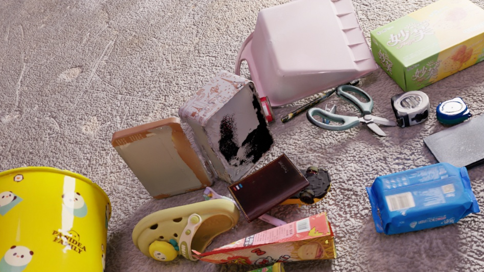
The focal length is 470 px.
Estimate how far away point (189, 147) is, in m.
0.803
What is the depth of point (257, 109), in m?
0.954
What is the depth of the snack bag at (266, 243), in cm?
72.0
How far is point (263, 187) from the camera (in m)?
0.792
